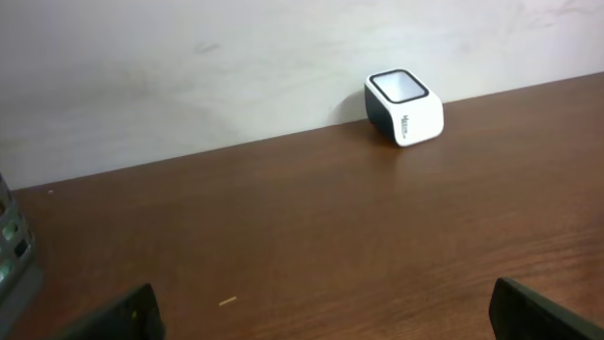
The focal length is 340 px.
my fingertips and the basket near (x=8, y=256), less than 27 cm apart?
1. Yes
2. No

2

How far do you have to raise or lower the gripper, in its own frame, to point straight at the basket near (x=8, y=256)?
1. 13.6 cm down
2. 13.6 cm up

1

